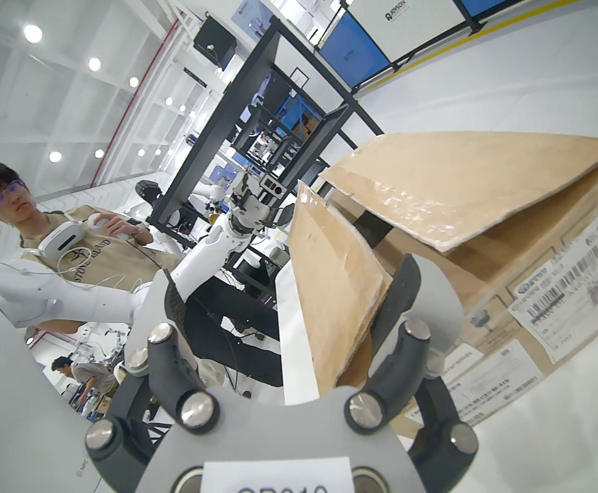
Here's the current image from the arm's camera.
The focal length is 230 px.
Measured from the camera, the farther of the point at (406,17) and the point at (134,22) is the point at (134,22).
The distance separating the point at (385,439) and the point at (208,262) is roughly 0.58m.
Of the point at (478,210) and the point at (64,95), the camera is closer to the point at (478,210).
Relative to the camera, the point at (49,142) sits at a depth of 3.49m.
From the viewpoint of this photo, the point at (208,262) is 0.58m away.
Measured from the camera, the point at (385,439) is 0.05m away.
